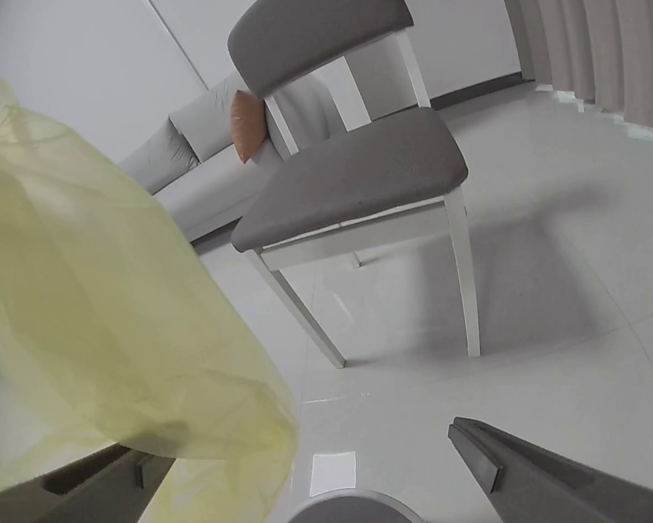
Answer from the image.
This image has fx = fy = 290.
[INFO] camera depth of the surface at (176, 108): 182.5 cm.
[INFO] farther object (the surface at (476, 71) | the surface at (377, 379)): The surface at (476, 71).
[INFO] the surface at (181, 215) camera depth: 148.7 cm.
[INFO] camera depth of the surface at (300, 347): 81.8 cm.
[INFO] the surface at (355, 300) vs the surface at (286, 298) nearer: The surface at (286, 298).
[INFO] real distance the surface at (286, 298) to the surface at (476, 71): 201.9 cm.
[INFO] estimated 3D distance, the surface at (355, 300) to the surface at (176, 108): 197.2 cm.
